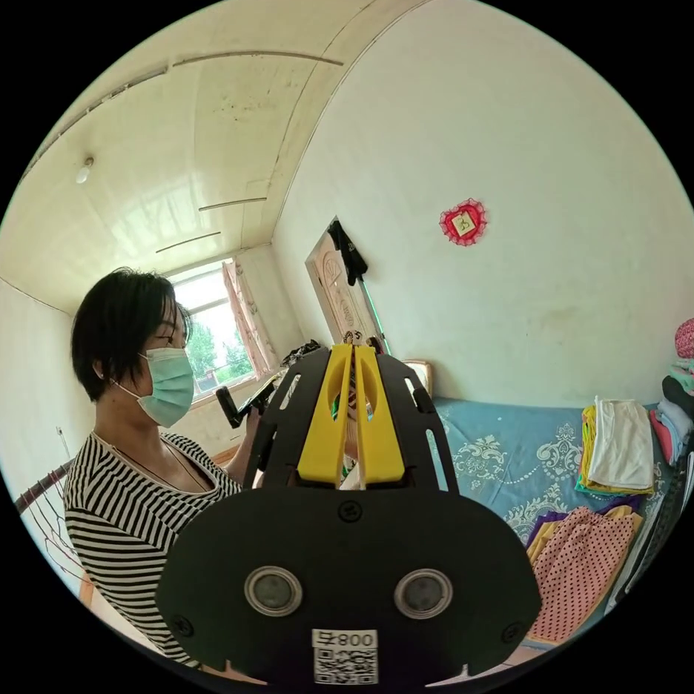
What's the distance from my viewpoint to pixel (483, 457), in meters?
Somewhere near 0.64 m.

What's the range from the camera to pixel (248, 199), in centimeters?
That's 193 cm.

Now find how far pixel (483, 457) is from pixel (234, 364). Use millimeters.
Approximately 3277 mm.

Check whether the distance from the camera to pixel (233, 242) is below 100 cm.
nope

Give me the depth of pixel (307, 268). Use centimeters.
About 233 cm.

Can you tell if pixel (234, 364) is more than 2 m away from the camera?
yep

